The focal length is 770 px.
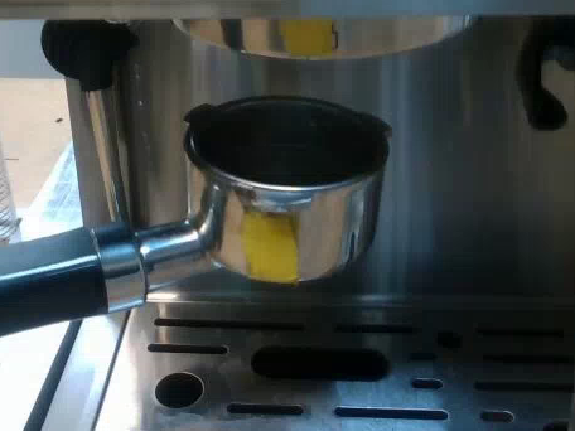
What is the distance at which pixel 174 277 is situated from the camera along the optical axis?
23.8 centimetres

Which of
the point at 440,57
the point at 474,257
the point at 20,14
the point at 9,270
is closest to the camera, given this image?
the point at 20,14

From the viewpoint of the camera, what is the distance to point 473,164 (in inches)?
12.18

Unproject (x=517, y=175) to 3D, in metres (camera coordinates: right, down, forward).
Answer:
(0.091, -0.016, 0.311)

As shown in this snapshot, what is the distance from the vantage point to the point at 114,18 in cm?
16.9

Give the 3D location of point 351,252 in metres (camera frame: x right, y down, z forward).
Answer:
(0.019, 0.011, 0.235)

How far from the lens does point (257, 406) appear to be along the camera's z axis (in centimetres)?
29.6

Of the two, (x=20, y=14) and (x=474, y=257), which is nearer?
(x=20, y=14)

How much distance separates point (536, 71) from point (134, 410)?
0.623 ft

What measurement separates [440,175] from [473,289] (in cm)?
6.1

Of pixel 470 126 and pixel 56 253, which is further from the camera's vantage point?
pixel 470 126

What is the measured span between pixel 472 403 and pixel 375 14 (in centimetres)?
18.1

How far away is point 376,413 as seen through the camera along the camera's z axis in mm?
292

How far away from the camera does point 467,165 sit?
1.017 feet

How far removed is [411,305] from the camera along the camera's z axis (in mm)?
343

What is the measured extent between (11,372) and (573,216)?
0.240 m

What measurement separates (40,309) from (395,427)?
0.140 meters

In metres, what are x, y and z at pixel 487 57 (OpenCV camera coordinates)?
(0.072, -0.057, 0.287)

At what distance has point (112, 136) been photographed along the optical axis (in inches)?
11.95

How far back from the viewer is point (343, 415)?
292 millimetres

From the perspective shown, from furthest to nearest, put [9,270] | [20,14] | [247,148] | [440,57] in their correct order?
[440,57]
[247,148]
[9,270]
[20,14]

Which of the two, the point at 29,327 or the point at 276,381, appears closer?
the point at 29,327

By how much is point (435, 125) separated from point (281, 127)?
75 millimetres
